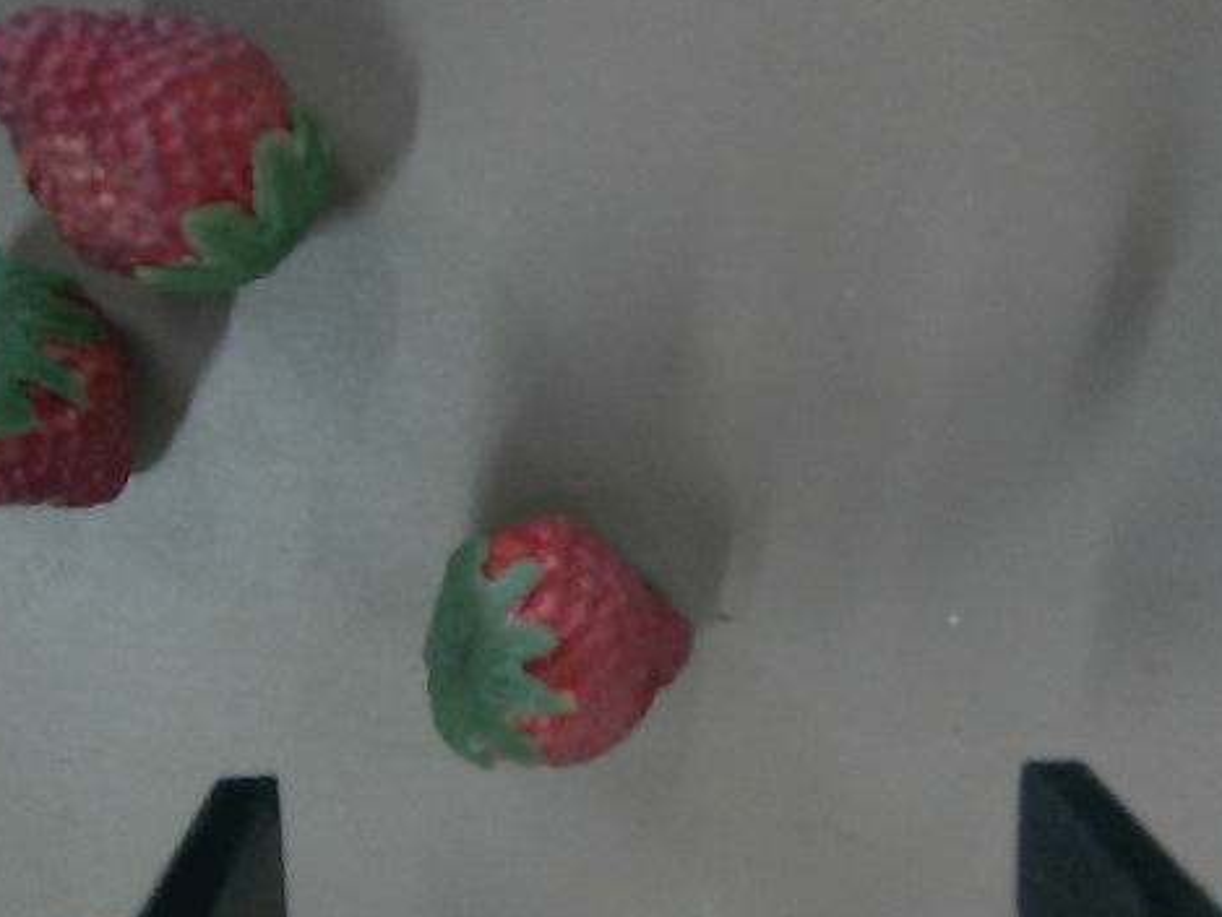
Prompt: Before the grasp: does the strawberry at pixel (556,644) fit within a 2 cm grip aperture?
Response: no

Prompt: Give me the depth of the strawberry at pixel (556,644).
Response: 14.7 cm

